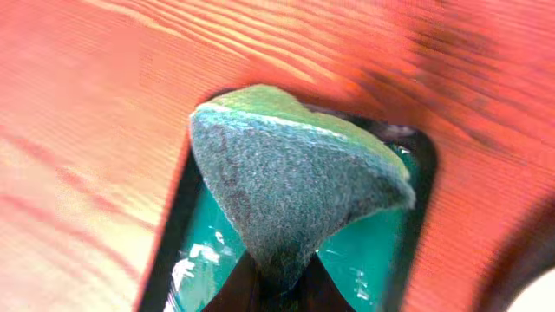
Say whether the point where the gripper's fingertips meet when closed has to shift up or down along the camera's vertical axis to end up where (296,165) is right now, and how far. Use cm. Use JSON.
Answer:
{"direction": "up", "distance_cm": 3.2}

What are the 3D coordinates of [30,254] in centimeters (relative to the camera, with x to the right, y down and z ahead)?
(-26.2, 10.2, 29.3)

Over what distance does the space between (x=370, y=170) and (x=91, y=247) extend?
308 millimetres

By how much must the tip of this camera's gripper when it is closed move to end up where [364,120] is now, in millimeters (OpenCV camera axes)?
(73, -65, 144)

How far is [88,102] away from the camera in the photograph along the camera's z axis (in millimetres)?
307

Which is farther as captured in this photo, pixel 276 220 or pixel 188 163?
pixel 188 163

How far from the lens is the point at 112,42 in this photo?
313 mm

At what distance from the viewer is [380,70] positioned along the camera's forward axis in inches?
9.72

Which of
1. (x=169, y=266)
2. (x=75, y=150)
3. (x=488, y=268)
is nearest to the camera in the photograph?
(x=488, y=268)

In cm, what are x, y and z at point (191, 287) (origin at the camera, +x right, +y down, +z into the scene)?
(-7.9, 11.6, 24.9)

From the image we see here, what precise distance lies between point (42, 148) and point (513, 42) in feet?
1.546

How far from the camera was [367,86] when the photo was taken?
0.247 m

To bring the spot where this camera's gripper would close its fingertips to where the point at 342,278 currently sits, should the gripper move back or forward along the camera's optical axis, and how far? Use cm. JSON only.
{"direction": "forward", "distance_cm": 12.8}

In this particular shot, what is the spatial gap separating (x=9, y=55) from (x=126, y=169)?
231 millimetres

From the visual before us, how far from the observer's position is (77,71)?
317 mm

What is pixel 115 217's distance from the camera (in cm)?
27.8

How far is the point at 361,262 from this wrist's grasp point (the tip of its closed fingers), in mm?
151

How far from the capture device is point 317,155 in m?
0.072

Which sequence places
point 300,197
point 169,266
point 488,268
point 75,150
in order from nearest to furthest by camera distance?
point 300,197 → point 488,268 → point 169,266 → point 75,150

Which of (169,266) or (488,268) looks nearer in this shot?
(488,268)

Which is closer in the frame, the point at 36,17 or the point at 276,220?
the point at 276,220

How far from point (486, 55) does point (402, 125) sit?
3.51 inches

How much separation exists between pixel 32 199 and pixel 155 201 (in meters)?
0.152

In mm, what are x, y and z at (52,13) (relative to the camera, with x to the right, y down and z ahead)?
(-276, -175, 338)

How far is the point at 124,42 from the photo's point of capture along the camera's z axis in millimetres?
309

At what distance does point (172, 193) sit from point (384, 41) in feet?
0.792

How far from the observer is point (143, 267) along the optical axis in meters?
0.264
